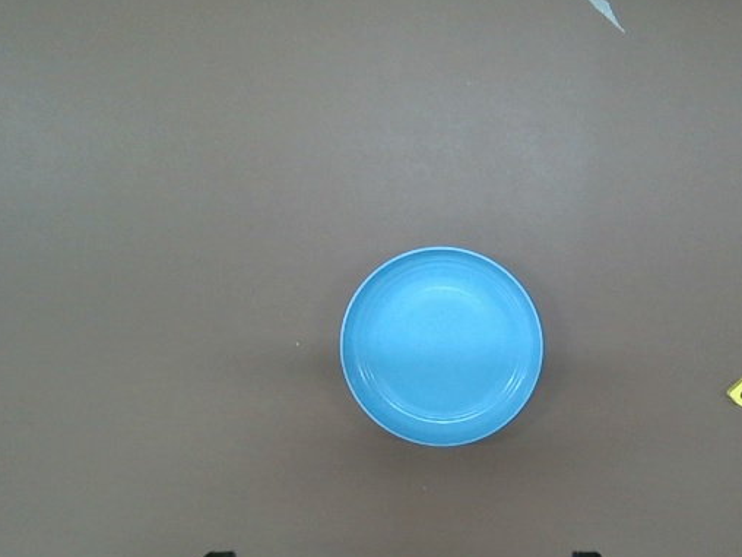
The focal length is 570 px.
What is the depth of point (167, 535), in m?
0.625
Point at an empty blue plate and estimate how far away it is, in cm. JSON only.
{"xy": [440, 348], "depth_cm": 56.9}
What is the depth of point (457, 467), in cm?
59.7
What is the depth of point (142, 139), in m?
0.551
